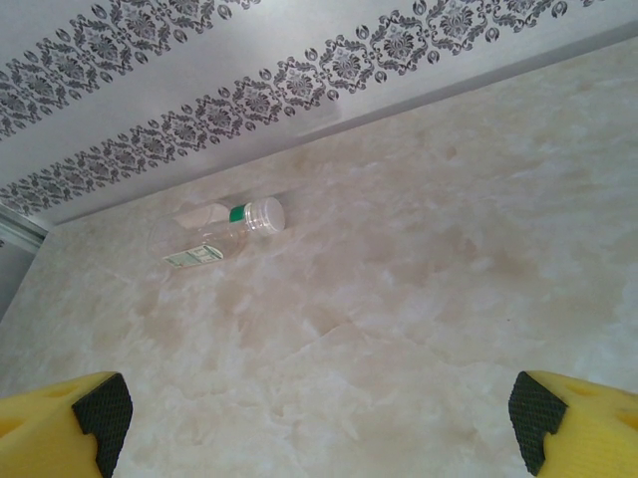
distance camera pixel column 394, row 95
0.459 meters

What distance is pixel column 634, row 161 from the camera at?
0.305 meters

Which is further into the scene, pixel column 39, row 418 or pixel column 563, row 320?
pixel column 563, row 320

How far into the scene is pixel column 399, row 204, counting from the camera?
0.390 meters

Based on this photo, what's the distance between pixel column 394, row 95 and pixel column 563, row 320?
0.306 meters

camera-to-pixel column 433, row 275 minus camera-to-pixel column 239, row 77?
-0.120 meters

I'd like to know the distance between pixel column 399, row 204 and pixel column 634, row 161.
0.190 meters

